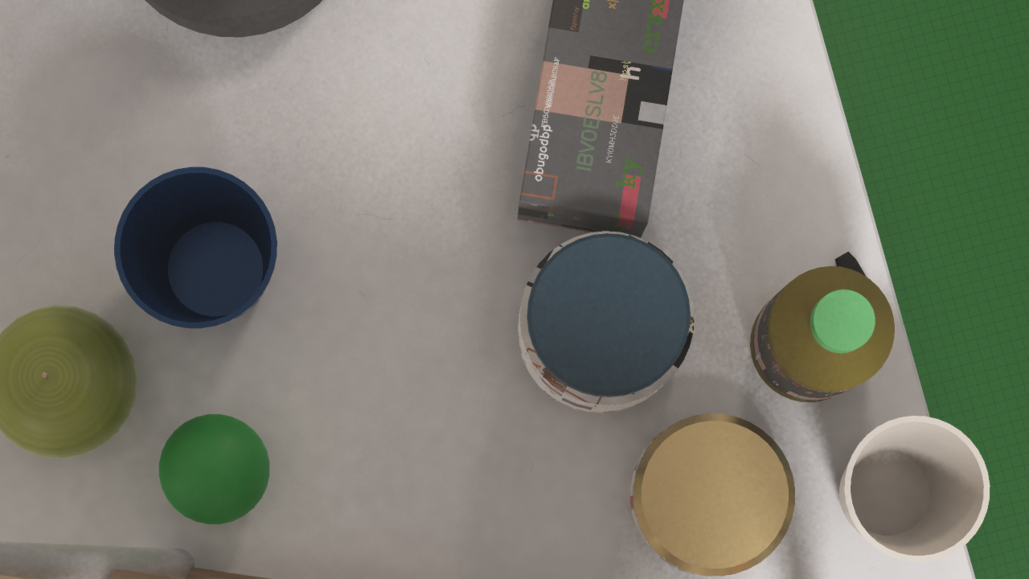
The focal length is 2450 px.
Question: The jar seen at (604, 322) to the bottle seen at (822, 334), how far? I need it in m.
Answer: 0.11 metres

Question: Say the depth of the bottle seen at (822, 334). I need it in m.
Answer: 1.19 metres

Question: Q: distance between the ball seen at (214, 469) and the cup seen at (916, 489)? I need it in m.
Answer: 0.37 metres

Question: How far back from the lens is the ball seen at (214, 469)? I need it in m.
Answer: 1.26 metres

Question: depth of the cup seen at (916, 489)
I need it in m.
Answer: 1.31 metres

